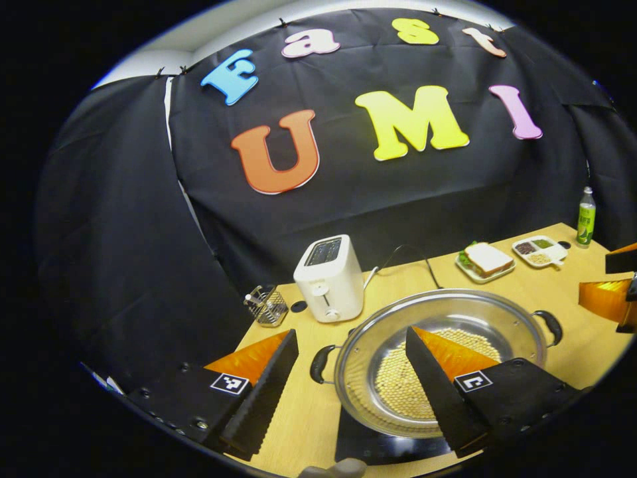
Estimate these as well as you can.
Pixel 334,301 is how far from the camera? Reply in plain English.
Approximately 450 mm.
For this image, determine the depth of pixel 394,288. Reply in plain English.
Looks like 535 mm.
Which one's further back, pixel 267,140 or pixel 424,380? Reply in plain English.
Pixel 267,140 is further away.
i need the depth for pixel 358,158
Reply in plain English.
Pixel 358,158 sits about 630 mm away.
